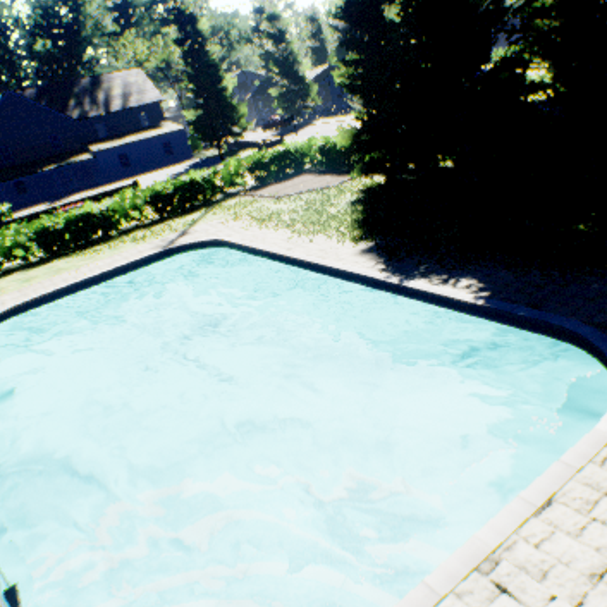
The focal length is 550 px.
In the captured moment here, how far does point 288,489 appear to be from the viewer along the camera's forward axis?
11440 mm

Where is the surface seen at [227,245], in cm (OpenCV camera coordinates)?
(-310, -248, 2303)

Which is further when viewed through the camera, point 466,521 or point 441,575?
point 466,521

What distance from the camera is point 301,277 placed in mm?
18569

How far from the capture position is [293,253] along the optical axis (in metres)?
18.7

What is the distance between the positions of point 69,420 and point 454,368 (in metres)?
12.0

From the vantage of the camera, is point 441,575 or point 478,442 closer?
point 441,575

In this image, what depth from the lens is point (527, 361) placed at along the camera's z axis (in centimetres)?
1140

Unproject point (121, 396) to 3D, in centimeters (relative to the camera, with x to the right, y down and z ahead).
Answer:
(-589, 299, 1841)

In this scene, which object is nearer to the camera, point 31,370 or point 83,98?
point 31,370

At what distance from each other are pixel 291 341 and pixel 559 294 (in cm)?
944

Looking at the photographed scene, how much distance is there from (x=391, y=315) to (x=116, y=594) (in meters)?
8.97

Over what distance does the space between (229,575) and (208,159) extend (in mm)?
54043

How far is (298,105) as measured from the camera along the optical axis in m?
73.8

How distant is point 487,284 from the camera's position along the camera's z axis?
1270 centimetres

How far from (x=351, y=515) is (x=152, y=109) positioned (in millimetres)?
63618

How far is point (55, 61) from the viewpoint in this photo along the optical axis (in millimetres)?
64927

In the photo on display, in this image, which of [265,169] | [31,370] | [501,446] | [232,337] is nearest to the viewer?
[501,446]

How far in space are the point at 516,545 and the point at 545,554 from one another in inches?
12.6

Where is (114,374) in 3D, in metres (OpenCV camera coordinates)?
(-6.82, 2.52, 20.52)

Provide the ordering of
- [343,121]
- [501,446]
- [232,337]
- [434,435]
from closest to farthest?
[501,446] → [434,435] → [232,337] → [343,121]

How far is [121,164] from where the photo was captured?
59.6 meters

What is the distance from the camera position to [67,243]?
29349mm
